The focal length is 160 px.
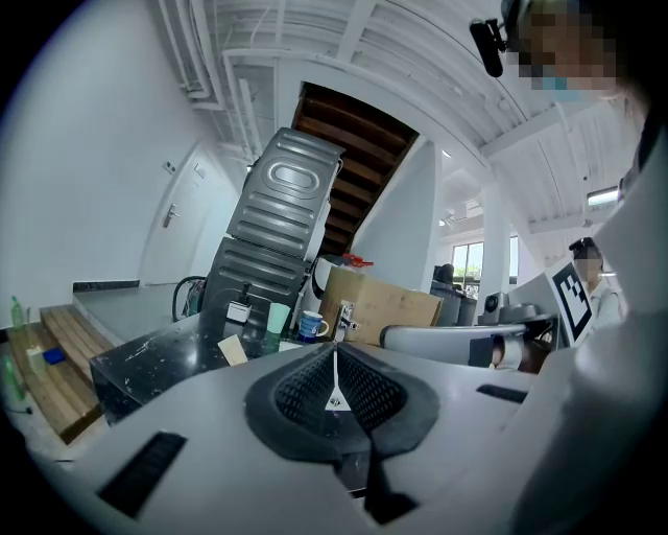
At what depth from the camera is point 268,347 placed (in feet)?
1.257

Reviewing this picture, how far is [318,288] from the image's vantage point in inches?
60.20

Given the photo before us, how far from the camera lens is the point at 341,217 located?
2.263 meters

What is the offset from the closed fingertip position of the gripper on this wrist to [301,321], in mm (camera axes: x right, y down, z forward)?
(-126, 139, 423)

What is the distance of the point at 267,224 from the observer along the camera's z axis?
810 millimetres

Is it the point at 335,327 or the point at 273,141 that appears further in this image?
the point at 273,141

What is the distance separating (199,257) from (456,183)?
4536 millimetres

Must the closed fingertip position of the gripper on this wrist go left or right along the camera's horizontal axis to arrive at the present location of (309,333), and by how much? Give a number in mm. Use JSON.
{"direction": "left", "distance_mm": 95}

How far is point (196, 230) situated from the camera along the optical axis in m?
2.075

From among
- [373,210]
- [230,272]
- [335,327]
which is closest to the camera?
[335,327]

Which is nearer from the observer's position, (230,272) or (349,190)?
(230,272)

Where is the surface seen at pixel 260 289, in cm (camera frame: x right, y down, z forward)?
(-39.5, 12.3, 79.0)

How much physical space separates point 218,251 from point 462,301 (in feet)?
6.836

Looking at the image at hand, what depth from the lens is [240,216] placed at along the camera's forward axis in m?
0.772

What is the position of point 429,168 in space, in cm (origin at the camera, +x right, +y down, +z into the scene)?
(88.9, -92.0, 120.2)

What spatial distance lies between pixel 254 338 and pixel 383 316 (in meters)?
0.542

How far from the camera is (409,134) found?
4.250 feet

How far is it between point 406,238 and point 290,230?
1.007m

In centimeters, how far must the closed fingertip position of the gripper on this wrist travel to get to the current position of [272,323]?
46.3

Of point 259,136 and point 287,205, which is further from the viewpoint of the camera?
point 259,136

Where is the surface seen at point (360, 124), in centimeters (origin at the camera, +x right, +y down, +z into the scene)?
(26.6, -144.7, 126.9)

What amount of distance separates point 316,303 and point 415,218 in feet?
3.897

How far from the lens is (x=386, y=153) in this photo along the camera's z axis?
1.507 m

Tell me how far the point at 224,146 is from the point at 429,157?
2.835 metres

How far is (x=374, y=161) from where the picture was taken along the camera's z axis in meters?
1.571

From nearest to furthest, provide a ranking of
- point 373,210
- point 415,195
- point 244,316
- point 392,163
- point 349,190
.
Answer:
point 244,316, point 415,195, point 392,163, point 349,190, point 373,210

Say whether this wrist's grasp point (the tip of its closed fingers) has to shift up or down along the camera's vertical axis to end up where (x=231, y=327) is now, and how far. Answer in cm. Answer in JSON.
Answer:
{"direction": "down", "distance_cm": 12.8}
